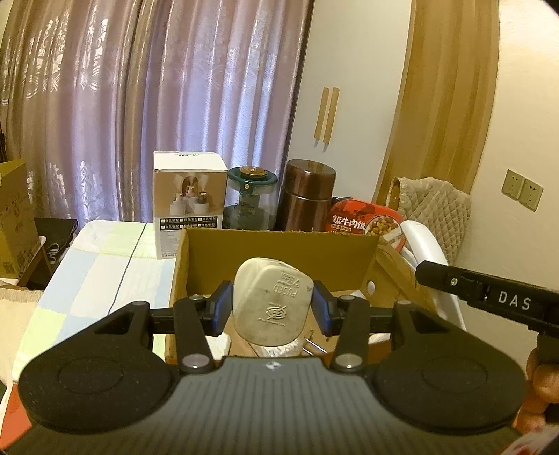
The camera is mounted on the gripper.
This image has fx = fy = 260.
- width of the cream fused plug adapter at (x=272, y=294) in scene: 0.04 m
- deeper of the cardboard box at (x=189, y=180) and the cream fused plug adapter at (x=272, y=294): The cardboard box
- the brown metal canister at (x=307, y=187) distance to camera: 0.52 m
